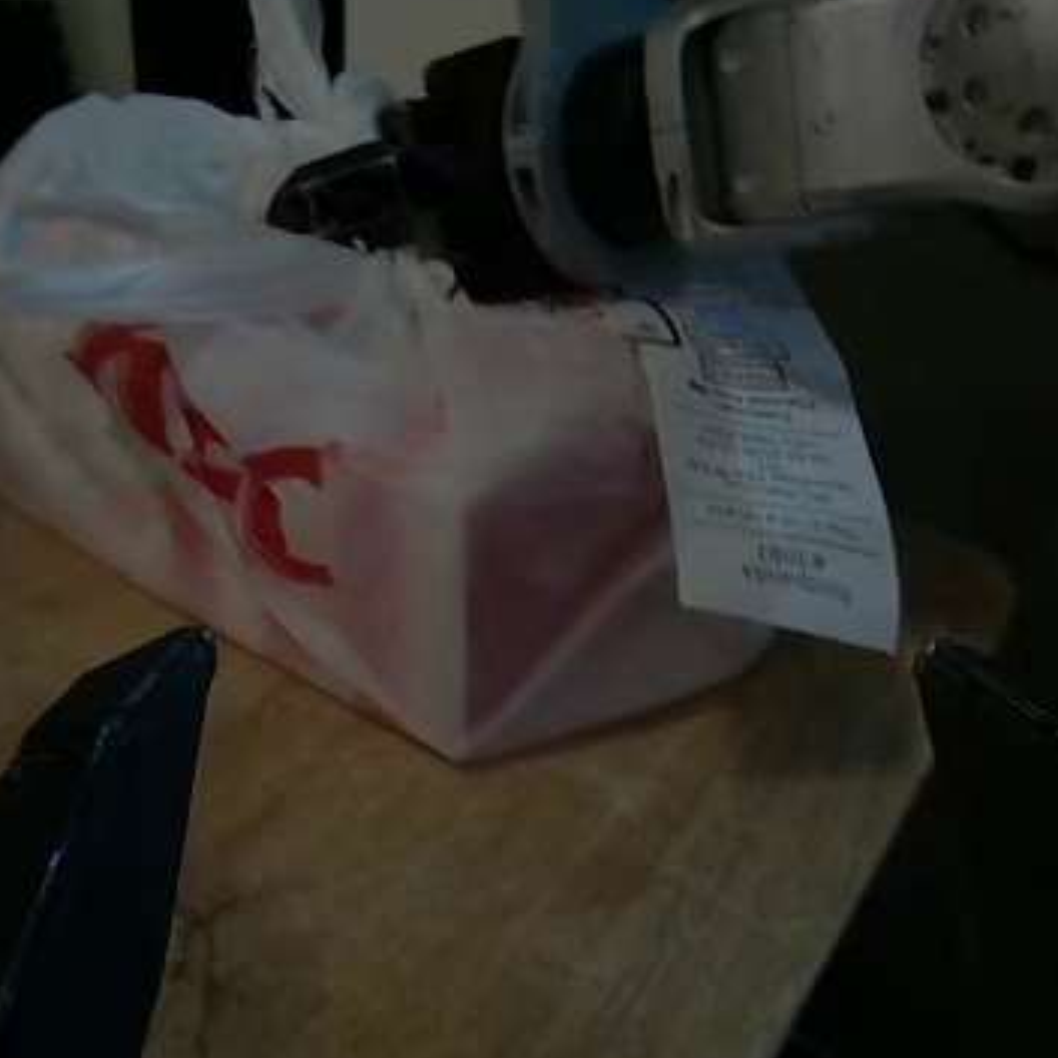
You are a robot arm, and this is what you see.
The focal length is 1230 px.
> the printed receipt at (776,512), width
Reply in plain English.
About 1.7 inches across.
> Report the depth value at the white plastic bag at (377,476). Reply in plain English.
It's 10.5 inches away.
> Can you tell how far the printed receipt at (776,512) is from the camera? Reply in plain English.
Estimated at 10.0 inches.
